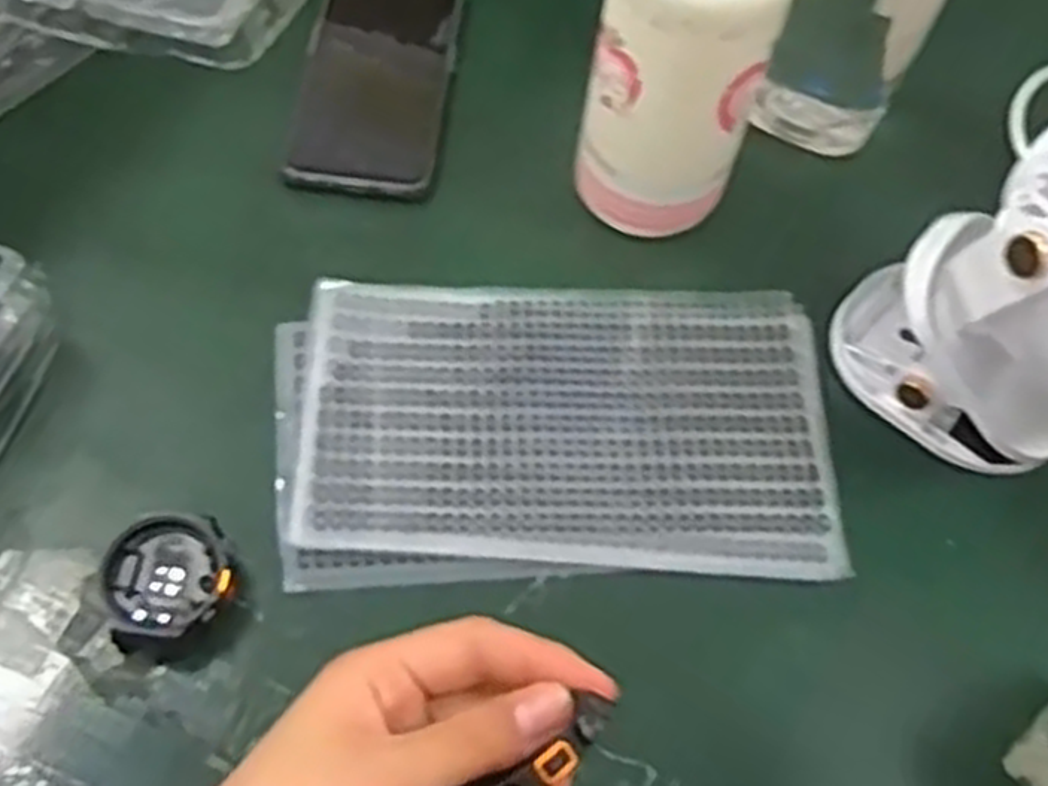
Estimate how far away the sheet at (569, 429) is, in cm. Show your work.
Edge pixels: (300, 404), (827, 440)
Real size ≈ 23.1 cm
Size in the image = √((827 - 300)² + (440 - 404)²) = 528 px
Focal length ≈ 1140 px
Distance from the camera = focal length · real size / size in the image = 1140 · 23.1 / 528 = 49.9 cm
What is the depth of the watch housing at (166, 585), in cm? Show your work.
Edge pixels: (168, 512), (168, 659)
Real size ≈ 5.7 cm
Size in the image = 659 - 512 = 147 px
Distance from the camera = focal length · real size / size in the image = 1140 · 5.7 / 147 = 44.2 cm
